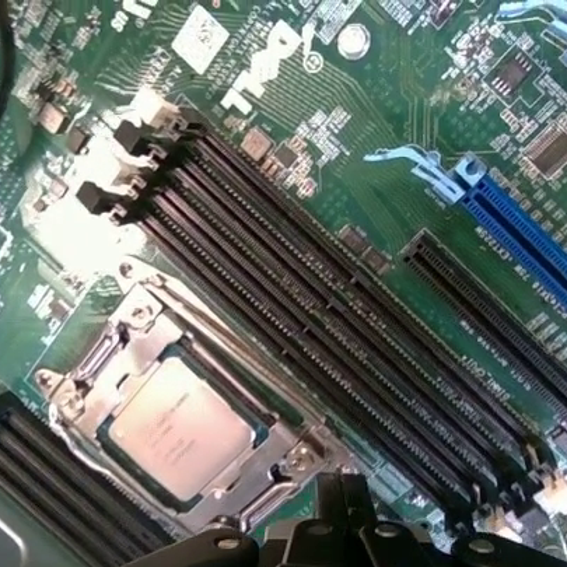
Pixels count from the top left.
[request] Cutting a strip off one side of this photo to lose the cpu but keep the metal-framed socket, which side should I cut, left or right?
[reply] right
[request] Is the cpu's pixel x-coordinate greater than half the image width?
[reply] no
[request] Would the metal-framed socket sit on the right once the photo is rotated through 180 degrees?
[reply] yes
